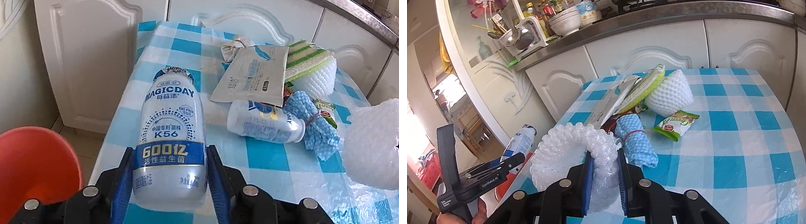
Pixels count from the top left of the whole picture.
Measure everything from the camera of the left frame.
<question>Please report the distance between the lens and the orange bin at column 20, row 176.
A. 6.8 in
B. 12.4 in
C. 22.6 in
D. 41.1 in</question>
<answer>B. 12.4 in</answer>
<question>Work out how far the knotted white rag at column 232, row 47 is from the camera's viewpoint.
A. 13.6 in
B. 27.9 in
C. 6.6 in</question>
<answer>A. 13.6 in</answer>
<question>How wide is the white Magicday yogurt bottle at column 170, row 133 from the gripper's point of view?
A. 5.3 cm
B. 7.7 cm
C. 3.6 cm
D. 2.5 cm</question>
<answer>C. 3.6 cm</answer>
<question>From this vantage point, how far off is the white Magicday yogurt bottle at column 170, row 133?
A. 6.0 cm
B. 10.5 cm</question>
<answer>B. 10.5 cm</answer>
